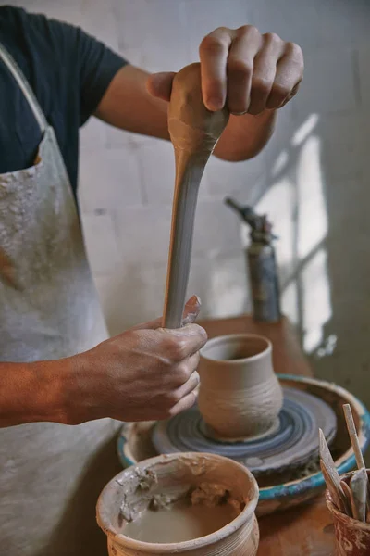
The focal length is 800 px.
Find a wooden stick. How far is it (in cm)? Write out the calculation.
Location: (332, 475)
Endpoints: (319, 429), (344, 512)
Apparent span = √((344 - 319)² + (512 - 429)²) = 87 px
True span ≈ 9.1 cm
Distance = focal length · true span / apparent span = 800 · 9.1 / 87 = 83.7 cm
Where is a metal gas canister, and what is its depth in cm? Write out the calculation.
Location: (261, 264)
Endpoints: (250, 207), (271, 322)
Apparent span = √((271 - 250)² + (322 - 207)²) = 117 px
True span ≈ 26.3 cm
Distance = focal length · true span / apparent span = 800 · 26.3 / 117 = 179.8 cm
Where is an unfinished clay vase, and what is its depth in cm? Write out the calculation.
Location: (173, 489)
Endpoints: (97, 508), (256, 504)
Apparent span = √((256 - 97)² + (508 - 504)²) = 159 px
True span ≈ 18.8 cm
Distance = focal length · true span / apparent span = 800 · 18.8 / 159 = 94.6 cm
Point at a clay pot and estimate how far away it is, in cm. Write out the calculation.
Location: (239, 386)
Endpoints: (234, 334), (243, 437)
Apparent span = √((243 - 234)² + (437 - 334)²) = 103 px
True span ≈ 14.4 cm
Distance = focal length · true span / apparent span = 800 · 14.4 / 103 = 111.8 cm
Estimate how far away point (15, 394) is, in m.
0.968
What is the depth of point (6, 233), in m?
1.135
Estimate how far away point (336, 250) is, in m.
1.983
